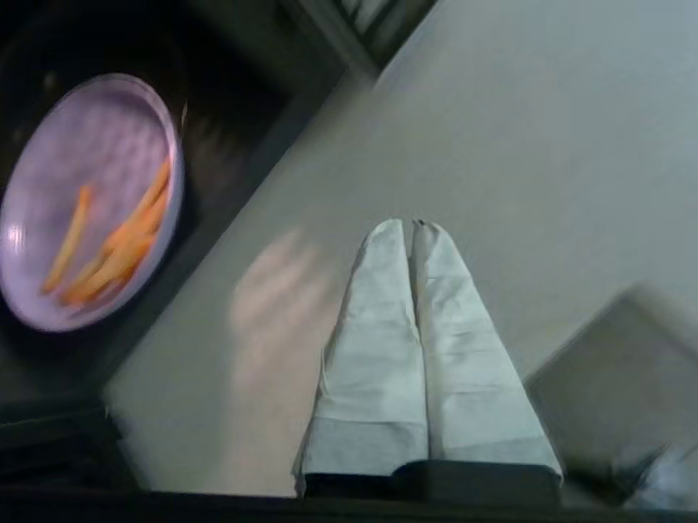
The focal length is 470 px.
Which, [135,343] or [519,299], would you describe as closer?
[519,299]

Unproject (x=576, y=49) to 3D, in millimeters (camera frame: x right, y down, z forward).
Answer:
(133, -124, 269)

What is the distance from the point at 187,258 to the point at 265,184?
8.5 cm

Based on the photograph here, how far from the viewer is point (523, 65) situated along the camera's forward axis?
0.915 ft

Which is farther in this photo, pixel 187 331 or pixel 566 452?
pixel 187 331

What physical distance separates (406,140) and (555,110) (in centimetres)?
9.2

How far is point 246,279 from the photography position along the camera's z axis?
0.359 meters

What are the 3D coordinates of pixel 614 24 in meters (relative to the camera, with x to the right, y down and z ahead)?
(0.153, -0.137, 0.264)

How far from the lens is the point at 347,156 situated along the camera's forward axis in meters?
0.326

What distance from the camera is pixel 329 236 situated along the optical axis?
0.330 meters

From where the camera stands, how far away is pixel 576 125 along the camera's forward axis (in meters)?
0.267

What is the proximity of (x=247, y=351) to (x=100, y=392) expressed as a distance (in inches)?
6.50

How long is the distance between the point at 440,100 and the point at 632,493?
0.253 metres

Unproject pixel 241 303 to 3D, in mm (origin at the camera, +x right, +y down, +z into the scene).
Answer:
(-82, 33, 360)

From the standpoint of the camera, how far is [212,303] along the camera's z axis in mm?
373

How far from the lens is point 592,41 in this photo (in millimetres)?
267

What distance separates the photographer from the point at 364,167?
32.0 centimetres

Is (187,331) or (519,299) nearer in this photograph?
(519,299)

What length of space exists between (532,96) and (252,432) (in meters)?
0.302

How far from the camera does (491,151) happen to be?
0.935 ft

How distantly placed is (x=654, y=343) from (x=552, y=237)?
7.7cm
